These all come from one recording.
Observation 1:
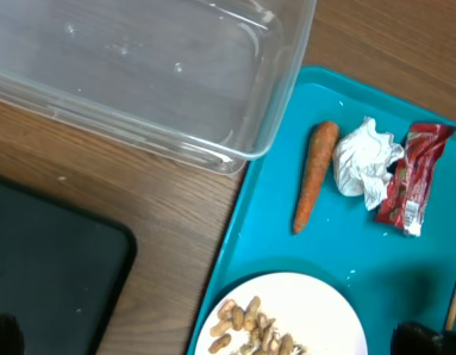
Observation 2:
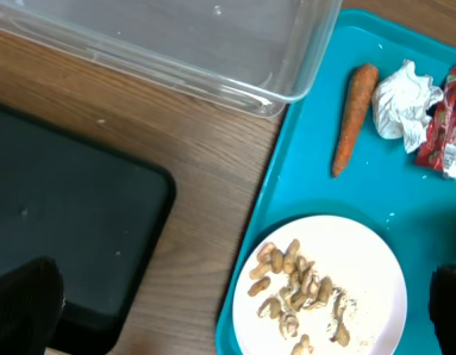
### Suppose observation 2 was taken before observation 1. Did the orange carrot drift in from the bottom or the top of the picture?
The top

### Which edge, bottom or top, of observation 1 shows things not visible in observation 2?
Top

